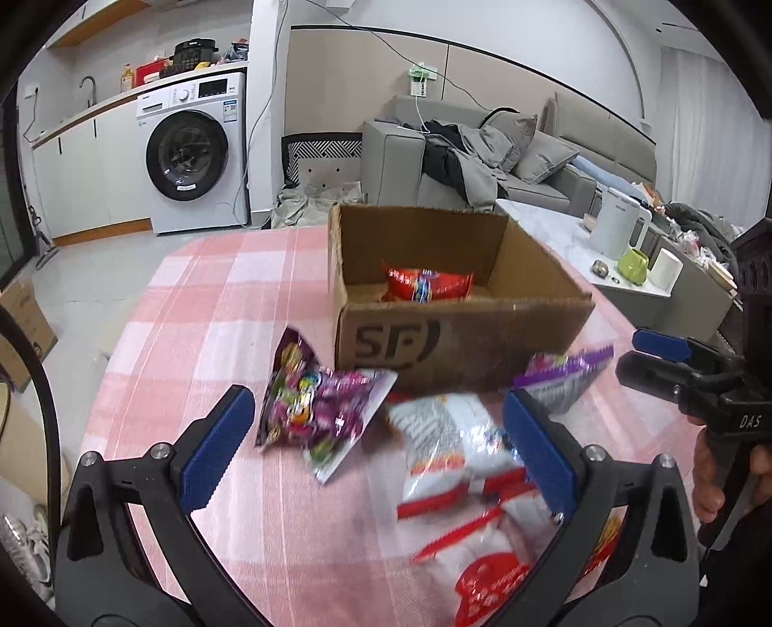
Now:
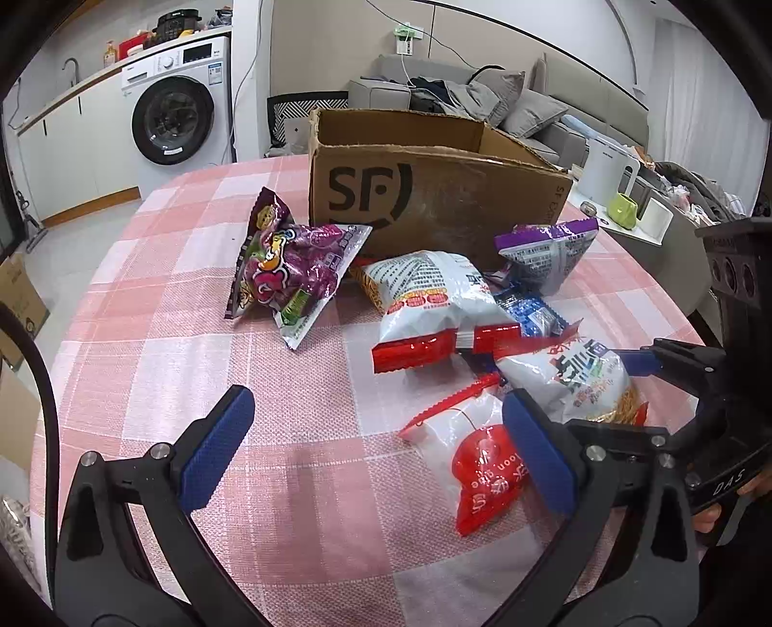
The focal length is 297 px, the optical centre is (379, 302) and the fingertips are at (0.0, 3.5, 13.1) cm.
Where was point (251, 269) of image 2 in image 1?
[279, 412]
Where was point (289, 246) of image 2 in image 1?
[317, 399]
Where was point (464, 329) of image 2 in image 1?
[476, 480]
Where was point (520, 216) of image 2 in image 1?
[540, 345]
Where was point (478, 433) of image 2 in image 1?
[478, 562]
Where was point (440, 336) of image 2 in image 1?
[455, 490]
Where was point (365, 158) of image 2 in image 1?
[394, 316]
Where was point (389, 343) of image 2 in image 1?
[410, 502]
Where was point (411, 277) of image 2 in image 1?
[433, 437]
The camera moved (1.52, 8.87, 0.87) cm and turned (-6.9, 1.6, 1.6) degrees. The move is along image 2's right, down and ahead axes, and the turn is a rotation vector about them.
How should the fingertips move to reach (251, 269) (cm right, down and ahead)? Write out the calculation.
Same point in image 1: (279, 412)
Lens distortion: too large to triangulate
Estimated depth ≈ 20.4 cm
Right of the camera ≈ -9.5 cm
Down from the camera ≈ -2.4 cm
Offset = (right, down, depth) - fingertips = (-9.5, -2.4, 20.4) - (0.0, 3.5, 13.1) = (-9.5, -5.9, 7.3) cm
Would the fingertips close on that exact spot? no
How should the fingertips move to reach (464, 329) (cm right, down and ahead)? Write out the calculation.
Same point in image 1: (476, 480)
Lens distortion: too large to triangulate
Estimated depth ≈ 18.3 cm
Right of the camera ≈ 5.4 cm
Down from the camera ≈ 1.7 cm
Offset = (right, down, depth) - fingertips = (5.4, 1.7, 18.3) - (0.0, 3.5, 13.1) = (5.4, -1.8, 5.2) cm
Would the fingertips close on that exact spot? no
